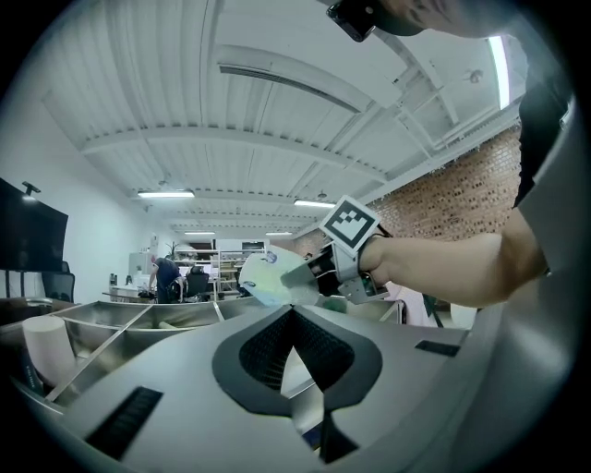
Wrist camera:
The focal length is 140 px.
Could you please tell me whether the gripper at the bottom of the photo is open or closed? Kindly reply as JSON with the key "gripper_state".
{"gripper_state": "open"}
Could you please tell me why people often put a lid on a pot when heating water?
A lid keeps the heat in, so the water boils sooner.
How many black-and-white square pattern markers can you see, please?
There is one black-and-white square marker visible.
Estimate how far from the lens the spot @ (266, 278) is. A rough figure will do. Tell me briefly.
Somewhere near 0.3 m.
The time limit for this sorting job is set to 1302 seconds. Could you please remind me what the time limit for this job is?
The time limit for this job is 1302 seconds.
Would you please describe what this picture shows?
A wide-angle view from a gripper shows a metal surface with divided compartments, an arm reaching in from the right wearing a device with a black-and-white square marker, and a workspace with a white ceiling and a brick wall behind.
